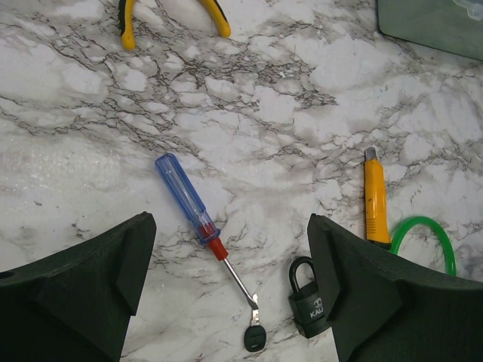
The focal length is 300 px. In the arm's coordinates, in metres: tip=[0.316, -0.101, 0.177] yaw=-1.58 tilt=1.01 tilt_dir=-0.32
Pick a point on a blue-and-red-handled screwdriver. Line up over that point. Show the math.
Blue-and-red-handled screwdriver: pixel (168, 166)
Spot straight below the gripper: (164, 212)
Offset right in the image ~ -0.001 m
Offset up in the image ~ 0.044 m
Image right, in the arm's axes = (cos(yaw), sin(yaw)) = (cos(-1.58), sin(-1.58)) = (-0.009, -1.000)
Image up, in the arm's axes = (-sin(yaw), cos(yaw)) = (1.000, -0.009)
Move = offset right * image right + offset up * image up = -0.001 * (-0.009, -1.000) + 0.044 * (1.000, -0.009) = (0.044, 0.001) m
Goal = tip + move = (0.316, -0.101) + (0.044, 0.001) = (0.360, -0.100) m
Length of the move = sqrt(0.044**2 + 0.001**2) = 0.044 m
Lined up before moving (within 0.02 m)? 0.044 >= 0.02, so no
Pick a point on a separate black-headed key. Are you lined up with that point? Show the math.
Separate black-headed key: pixel (255, 335)
Spot straight below the gripper: (164, 212)
Offset right in the image ~ 0.102 m
Offset up in the image ~ -0.139 m
Image right, in the arm's axes = (cos(yaw), sin(yaw)) = (cos(-1.58), sin(-1.58)) = (-0.009, -1.000)
Image up, in the arm's axes = (-sin(yaw), cos(yaw)) = (1.000, -0.009)
Move = offset right * image right + offset up * image up = 0.102 * (-0.009, -1.000) + (-0.139) * (1.000, -0.009) = (-0.140, -0.101) m
Goal = tip + move = (0.316, -0.101) + (-0.140, -0.101) = (0.176, -0.202) m
Length of the move = sqrt((-0.140)**2 + (-0.101)**2) = 0.173 m
Lined up (within 0.02 m)? 0.173 >= 0.02, so no
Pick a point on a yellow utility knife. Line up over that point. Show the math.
Yellow utility knife: pixel (376, 222)
Spot straight below the gripper: (164, 212)
Offset right in the image ~ 0.275 m
Offset up in the image ~ -0.015 m
Image right, in the arm's axes = (cos(yaw), sin(yaw)) = (cos(-1.58), sin(-1.58)) = (-0.009, -1.000)
Image up, in the arm's axes = (-sin(yaw), cos(yaw)) = (1.000, -0.009)
Move = offset right * image right + offset up * image up = 0.275 * (-0.009, -1.000) + (-0.015) * (1.000, -0.009) = (-0.017, -0.275) m
Goal = tip + move = (0.316, -0.101) + (-0.017, -0.275) = (0.299, -0.376) m
Length of the move = sqrt((-0.017)**2 + (-0.275)**2) = 0.276 m
Lined up before moving (within 0.02 m)? 0.276 >= 0.02, so no
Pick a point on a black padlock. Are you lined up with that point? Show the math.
Black padlock: pixel (306, 301)
Spot straight below the gripper: (164, 212)
Offset right in the image ~ 0.158 m
Offset up in the image ~ -0.103 m
Image right, in the arm's axes = (cos(yaw), sin(yaw)) = (cos(-1.58), sin(-1.58)) = (-0.009, -1.000)
Image up, in the arm's axes = (-sin(yaw), cos(yaw)) = (1.000, -0.009)
Move = offset right * image right + offset up * image up = 0.158 * (-0.009, -1.000) + (-0.103) * (1.000, -0.009) = (-0.104, -0.157) m
Goal = tip + move = (0.316, -0.101) + (-0.104, -0.157) = (0.212, -0.258) m
Length of the move = sqrt((-0.104)**2 + (-0.157)**2) = 0.188 m
Lined up (within 0.02 m)? 0.188 >= 0.02, so no
